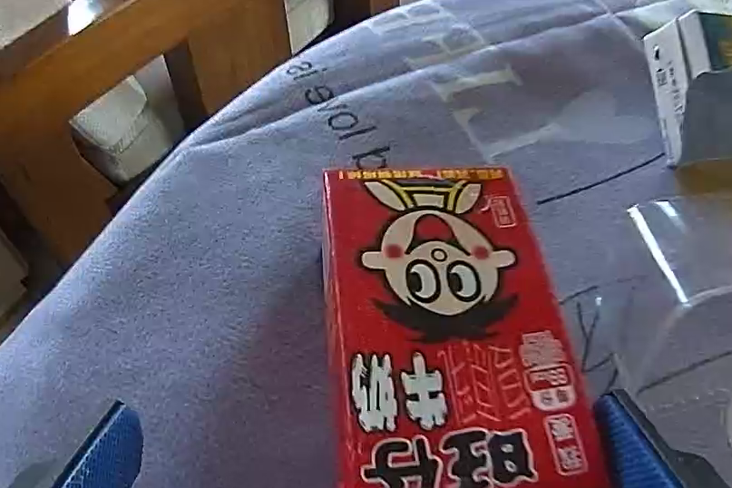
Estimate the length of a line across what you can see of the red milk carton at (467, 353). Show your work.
Actual span ≈ 4.8 cm
Opposite edges: (328, 364), (573, 345)
Apparent span = √((573 − 328)² + (364 − 345)²) = 246 px
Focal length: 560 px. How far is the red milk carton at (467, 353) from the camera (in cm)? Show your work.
Distance = focal length × actual span / apparent span = 560 × 4.8 / 246 = 10.9 cm
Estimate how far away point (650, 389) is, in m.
0.130
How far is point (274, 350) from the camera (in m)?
0.139
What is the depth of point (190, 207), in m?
0.166
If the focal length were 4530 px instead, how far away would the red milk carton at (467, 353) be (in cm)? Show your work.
Distance = focal length × actual span / apparent span = 4530 × 4.8 / 246 = 88.4 cm
